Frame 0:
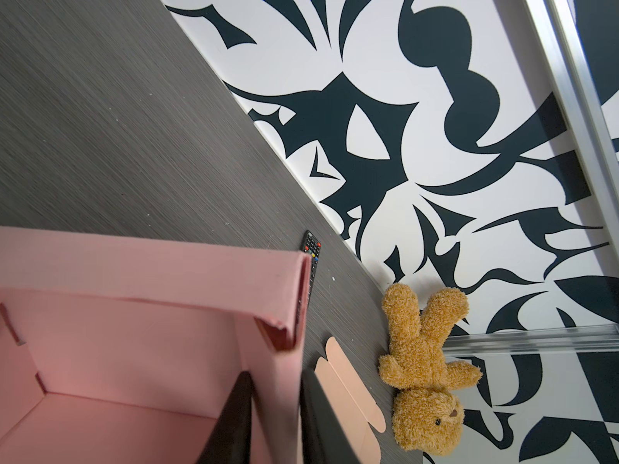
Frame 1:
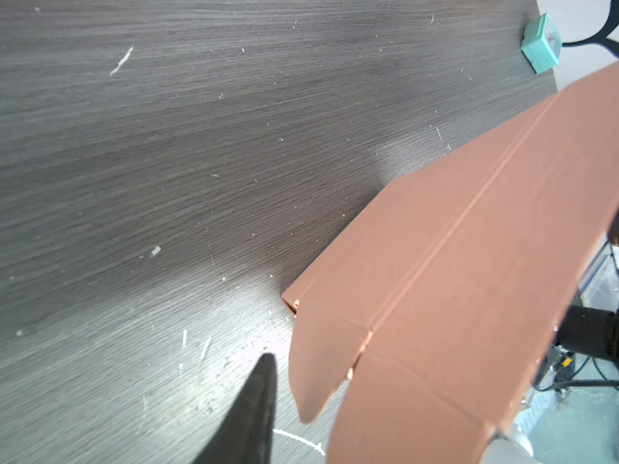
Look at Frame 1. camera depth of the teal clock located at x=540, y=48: 40.0 centimetres
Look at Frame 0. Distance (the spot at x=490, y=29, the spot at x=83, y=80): 54.0 centimetres
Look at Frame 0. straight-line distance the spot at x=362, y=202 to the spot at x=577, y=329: 53.6 centimetres
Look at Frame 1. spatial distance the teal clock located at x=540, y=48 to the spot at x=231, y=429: 60.6 centimetres
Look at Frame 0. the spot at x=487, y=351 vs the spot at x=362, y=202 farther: The spot at x=487, y=351
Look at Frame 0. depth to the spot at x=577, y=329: 64.9 centimetres
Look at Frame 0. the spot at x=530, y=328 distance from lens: 69.4 centimetres
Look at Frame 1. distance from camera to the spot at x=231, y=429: 6.3 centimetres
